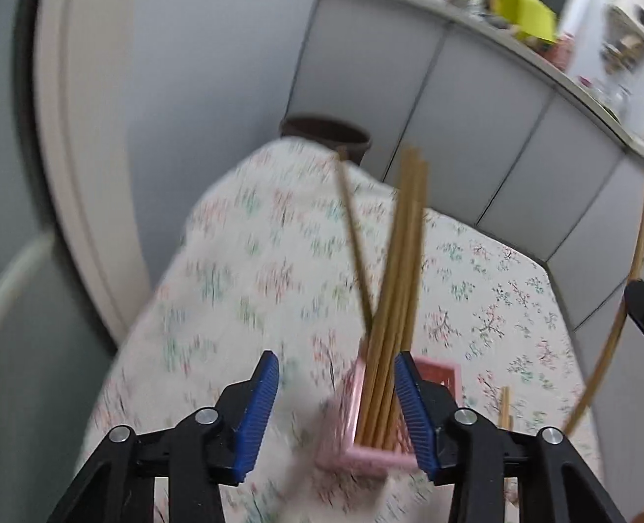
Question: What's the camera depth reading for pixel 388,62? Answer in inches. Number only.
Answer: 30.3

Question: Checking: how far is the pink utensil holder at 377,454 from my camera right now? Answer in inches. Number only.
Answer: 5.4

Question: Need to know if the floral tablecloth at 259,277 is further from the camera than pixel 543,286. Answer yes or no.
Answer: No.

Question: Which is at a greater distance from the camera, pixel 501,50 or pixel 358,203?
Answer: pixel 501,50

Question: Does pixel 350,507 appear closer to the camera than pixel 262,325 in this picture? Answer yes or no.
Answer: Yes.

